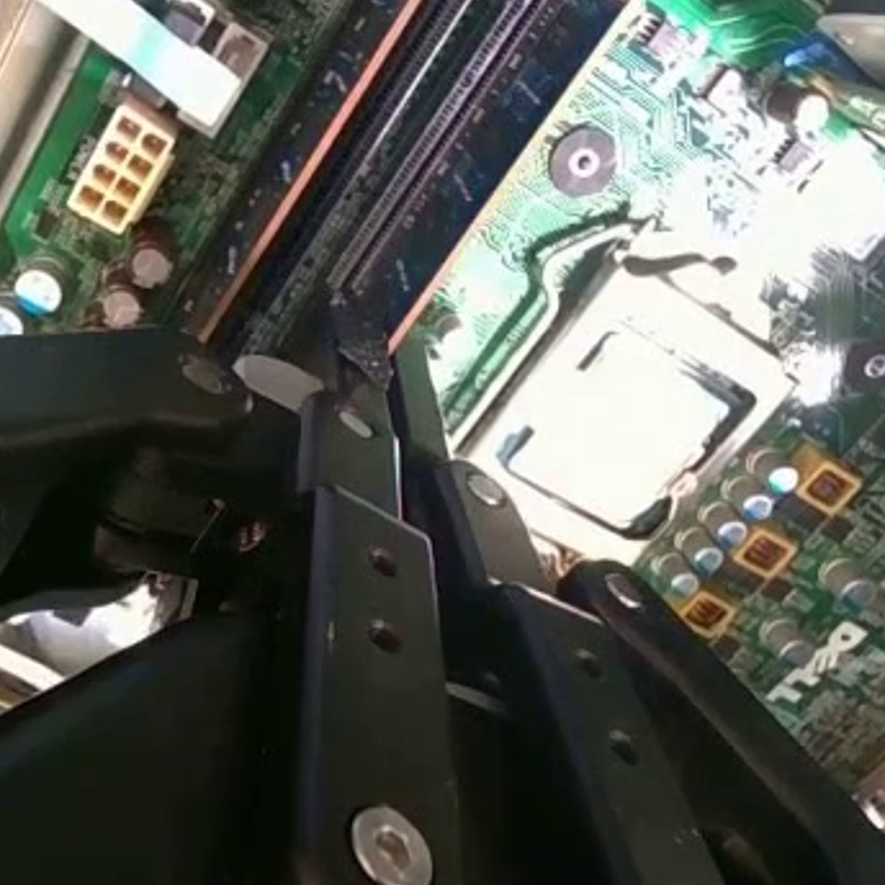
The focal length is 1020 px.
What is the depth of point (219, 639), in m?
0.085
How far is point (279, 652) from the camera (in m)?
0.085
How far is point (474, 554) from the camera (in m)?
0.115
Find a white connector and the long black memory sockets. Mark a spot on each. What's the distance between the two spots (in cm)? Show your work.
White connector: at (122, 168), depth: about 15.9 cm
Long black memory sockets: at (490, 45), depth: about 15.6 cm
Difference in the image plane: about 6.0 cm
Depth difference = 15.9 - 15.6 = 0.3 cm
Straight-line distance = sqrt(difference in the image plane^2 + depth difference^2) = sqrt(6.0^2 + 0.3^2) = 6.0 cm
